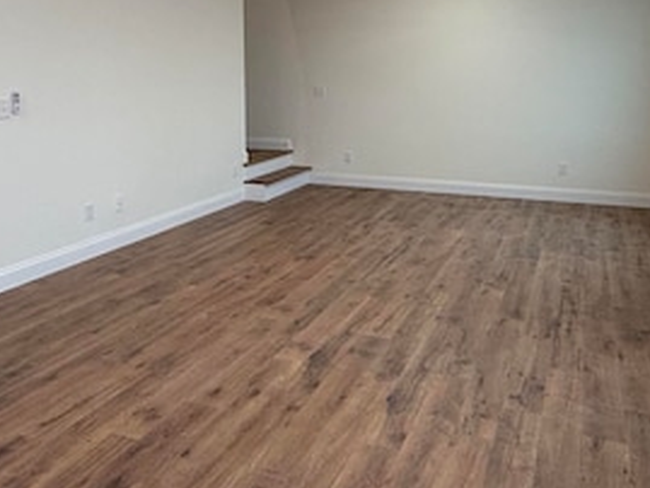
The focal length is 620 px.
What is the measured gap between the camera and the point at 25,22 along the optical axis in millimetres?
3915

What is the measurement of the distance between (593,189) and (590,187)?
34 millimetres

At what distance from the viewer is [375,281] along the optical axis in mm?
4317

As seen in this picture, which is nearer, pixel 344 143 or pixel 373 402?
pixel 373 402

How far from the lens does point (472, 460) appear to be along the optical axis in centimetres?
246

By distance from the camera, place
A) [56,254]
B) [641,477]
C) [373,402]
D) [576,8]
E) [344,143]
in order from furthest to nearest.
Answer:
1. [344,143]
2. [576,8]
3. [56,254]
4. [373,402]
5. [641,477]

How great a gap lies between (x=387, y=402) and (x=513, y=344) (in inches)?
35.4

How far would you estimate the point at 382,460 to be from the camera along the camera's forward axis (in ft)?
8.08

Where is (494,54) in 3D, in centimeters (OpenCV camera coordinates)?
(188, -212, 654)

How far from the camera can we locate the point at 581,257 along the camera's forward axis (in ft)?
15.8

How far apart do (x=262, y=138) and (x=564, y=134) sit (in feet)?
12.2

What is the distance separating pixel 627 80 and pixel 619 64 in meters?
0.19

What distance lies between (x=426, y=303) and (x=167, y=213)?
270 cm

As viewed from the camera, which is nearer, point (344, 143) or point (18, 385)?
point (18, 385)

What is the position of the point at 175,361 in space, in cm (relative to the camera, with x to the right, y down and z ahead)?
(-72, 53, 324)

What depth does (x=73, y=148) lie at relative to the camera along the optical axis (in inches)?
176

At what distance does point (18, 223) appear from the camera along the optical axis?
420 cm

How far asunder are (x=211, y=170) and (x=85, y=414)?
367 cm

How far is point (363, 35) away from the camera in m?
7.05

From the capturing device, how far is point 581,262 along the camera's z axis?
4.69 m

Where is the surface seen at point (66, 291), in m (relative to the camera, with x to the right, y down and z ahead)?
(-1.63, 0.25, 4.16)

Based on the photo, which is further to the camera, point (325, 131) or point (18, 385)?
point (325, 131)

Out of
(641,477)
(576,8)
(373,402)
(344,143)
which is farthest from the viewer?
(344,143)
